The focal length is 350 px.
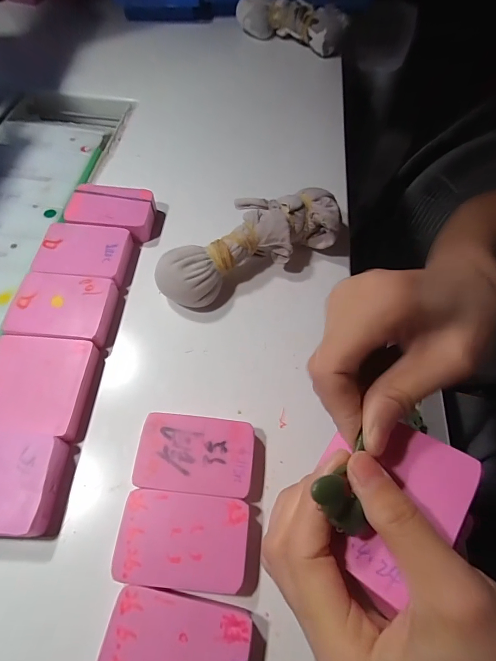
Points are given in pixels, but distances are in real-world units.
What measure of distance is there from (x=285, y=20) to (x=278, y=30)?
0.014 meters

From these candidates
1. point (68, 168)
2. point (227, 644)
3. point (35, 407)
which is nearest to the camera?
point (227, 644)

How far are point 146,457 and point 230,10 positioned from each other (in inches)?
25.89

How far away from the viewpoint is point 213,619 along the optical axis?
0.593ft

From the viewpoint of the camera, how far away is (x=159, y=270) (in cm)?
27.2

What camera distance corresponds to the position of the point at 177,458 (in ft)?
0.714

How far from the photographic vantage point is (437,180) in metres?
0.739

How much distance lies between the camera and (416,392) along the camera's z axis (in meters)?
0.148

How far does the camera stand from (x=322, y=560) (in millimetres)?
131

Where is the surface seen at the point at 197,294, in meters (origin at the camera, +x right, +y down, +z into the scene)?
(-0.038, -0.027, 0.270)

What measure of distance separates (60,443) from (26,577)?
2.83 inches

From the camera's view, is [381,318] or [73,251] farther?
[73,251]

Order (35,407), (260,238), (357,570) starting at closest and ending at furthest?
(357,570) → (35,407) → (260,238)

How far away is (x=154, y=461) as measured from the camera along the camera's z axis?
0.709 feet

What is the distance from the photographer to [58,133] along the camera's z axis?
1.255ft

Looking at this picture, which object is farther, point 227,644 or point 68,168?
point 68,168

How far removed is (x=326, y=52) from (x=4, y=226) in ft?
1.530

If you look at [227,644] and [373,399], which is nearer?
[373,399]

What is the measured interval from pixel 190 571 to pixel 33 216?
31.3cm

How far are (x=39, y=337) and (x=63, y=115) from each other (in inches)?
13.53

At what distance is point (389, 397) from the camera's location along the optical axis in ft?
0.491

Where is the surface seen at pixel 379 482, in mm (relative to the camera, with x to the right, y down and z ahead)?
(51, 59, 137)

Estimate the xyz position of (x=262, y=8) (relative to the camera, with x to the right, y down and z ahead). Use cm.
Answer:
(2.0, -44.0, 48.5)
